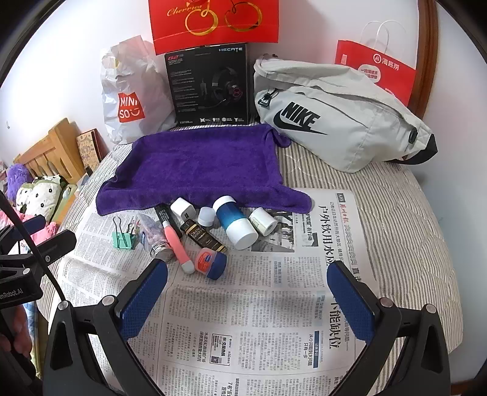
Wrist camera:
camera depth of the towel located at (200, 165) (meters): 0.37
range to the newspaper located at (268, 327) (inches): 7
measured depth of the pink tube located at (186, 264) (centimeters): 23
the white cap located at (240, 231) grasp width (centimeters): 3
